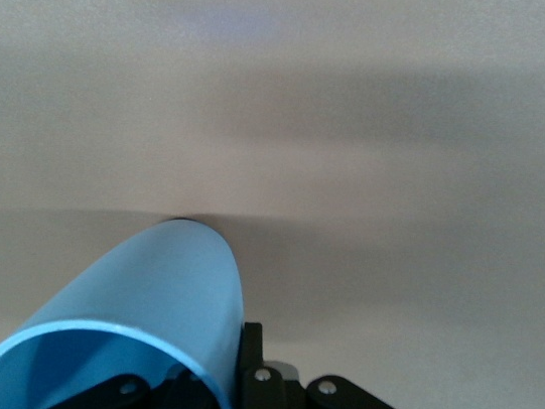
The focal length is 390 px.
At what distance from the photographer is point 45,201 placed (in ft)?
0.64

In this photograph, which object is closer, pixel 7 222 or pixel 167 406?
pixel 167 406

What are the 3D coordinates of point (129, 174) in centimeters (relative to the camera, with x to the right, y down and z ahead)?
(-7.0, -1.5, 19.0)

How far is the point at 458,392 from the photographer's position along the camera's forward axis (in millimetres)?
256

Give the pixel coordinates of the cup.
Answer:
(133, 344)

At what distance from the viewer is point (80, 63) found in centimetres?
16.9

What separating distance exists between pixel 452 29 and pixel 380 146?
0.189 feet

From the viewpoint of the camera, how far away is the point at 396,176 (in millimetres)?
194

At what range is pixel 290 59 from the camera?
0.17m

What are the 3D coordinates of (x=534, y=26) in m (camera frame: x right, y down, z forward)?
(0.113, -0.077, 0.168)

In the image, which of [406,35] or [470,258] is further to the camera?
[470,258]

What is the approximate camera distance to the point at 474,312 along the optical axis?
22.9 centimetres

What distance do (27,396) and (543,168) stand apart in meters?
0.24

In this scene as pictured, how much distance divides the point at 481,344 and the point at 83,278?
0.753ft

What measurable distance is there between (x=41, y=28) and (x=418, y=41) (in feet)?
0.53

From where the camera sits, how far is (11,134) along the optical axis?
0.18 meters

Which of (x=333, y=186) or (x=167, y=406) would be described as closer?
(x=167, y=406)

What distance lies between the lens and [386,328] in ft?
0.76
